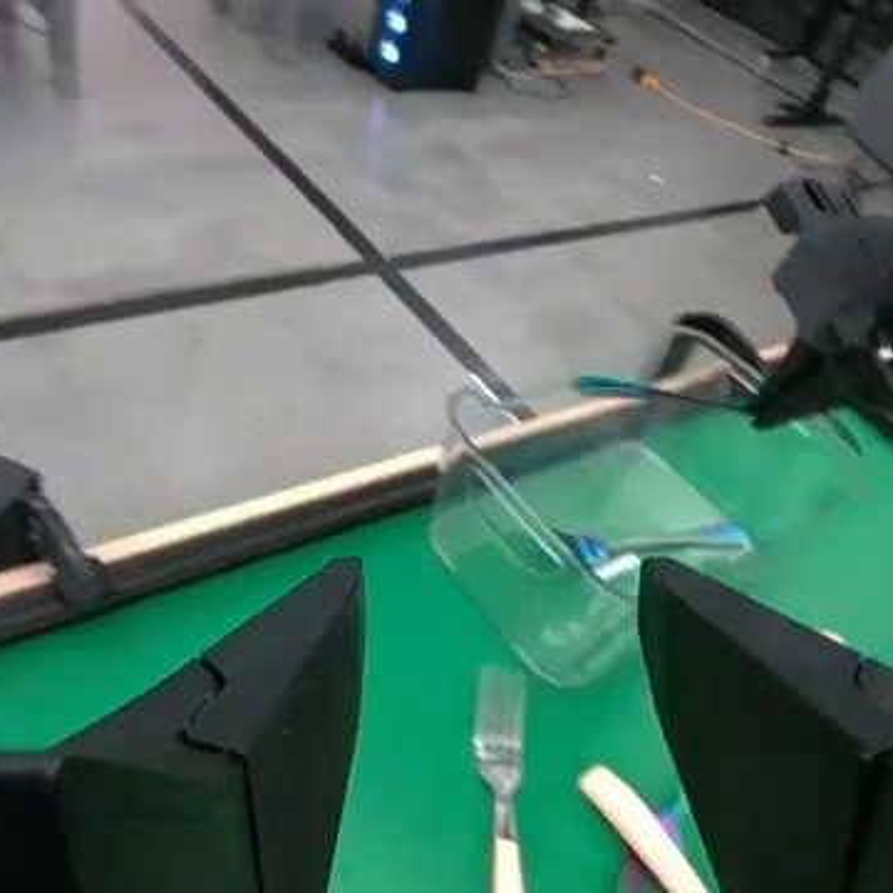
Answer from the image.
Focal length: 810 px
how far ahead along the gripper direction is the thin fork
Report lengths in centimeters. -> About 28.7cm.
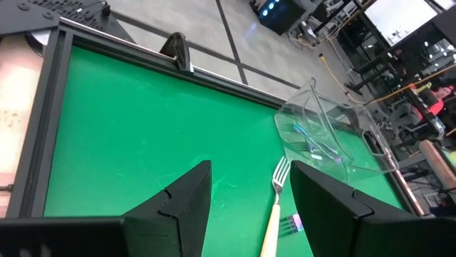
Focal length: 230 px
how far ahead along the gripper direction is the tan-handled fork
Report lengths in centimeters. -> About 25.7cm.
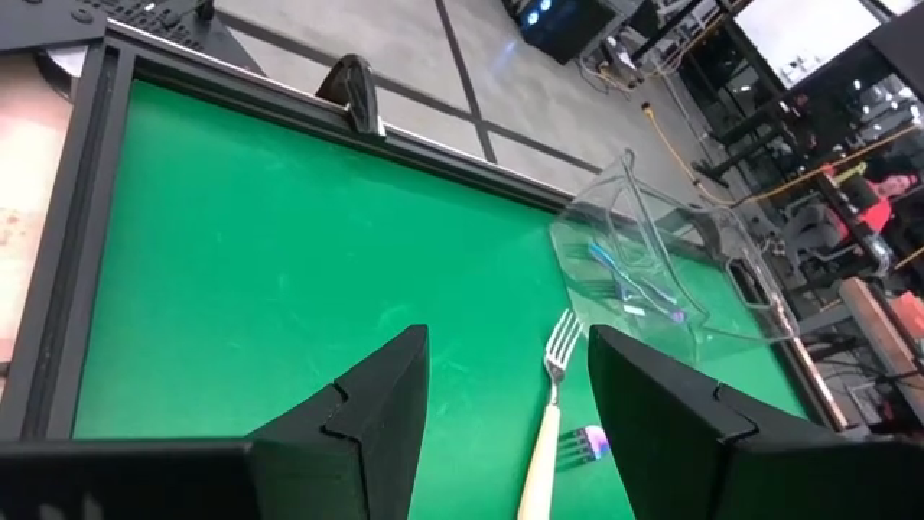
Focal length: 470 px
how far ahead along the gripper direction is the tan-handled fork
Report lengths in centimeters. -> About 24.4cm.
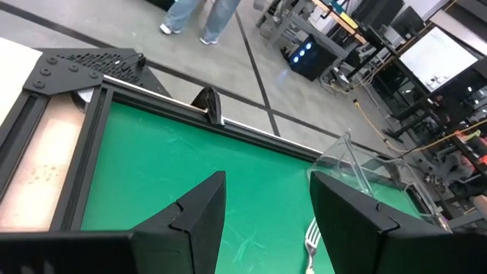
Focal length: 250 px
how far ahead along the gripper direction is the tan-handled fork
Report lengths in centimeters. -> About 18.7cm.
